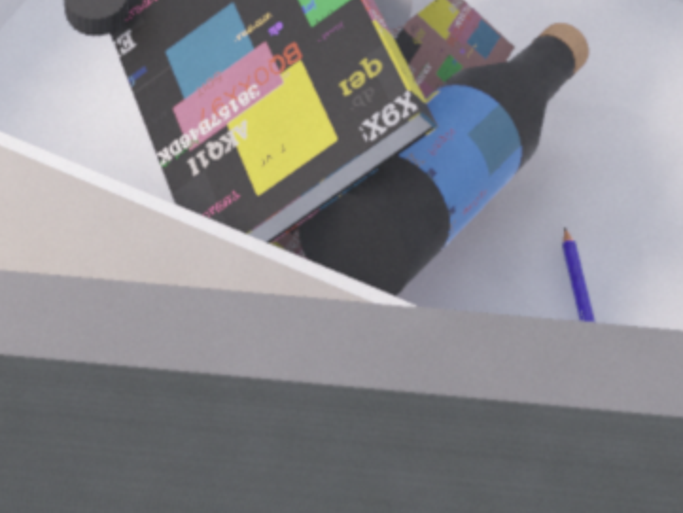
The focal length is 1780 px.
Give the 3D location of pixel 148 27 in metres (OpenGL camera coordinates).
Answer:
(-0.096, 0.114, -0.896)

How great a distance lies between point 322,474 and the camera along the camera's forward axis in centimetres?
39.1

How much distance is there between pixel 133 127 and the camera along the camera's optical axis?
1049 mm

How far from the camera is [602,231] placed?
3.228 ft

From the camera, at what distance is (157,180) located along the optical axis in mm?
1025

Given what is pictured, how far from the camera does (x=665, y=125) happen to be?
102.3 cm

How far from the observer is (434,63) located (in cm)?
95.7

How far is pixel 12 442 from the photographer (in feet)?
1.312

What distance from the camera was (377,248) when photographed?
2.708 ft
